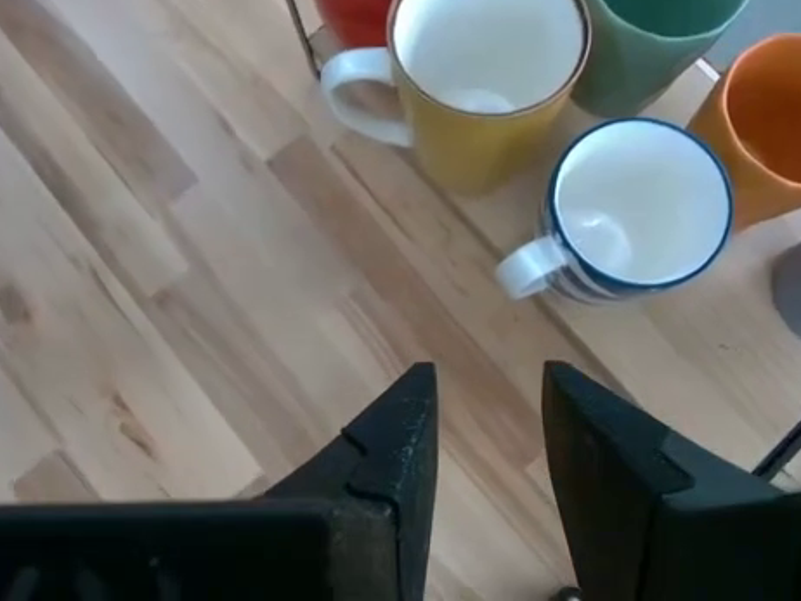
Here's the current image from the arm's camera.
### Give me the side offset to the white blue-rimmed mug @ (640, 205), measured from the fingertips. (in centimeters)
Right: 10.1 cm

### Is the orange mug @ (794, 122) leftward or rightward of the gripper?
Right

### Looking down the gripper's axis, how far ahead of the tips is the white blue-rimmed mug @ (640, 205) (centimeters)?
21.7 cm

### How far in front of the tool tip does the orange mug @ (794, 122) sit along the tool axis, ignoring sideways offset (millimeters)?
247 mm

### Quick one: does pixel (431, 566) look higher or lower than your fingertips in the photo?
Lower

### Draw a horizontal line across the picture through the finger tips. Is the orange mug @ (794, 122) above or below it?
Above

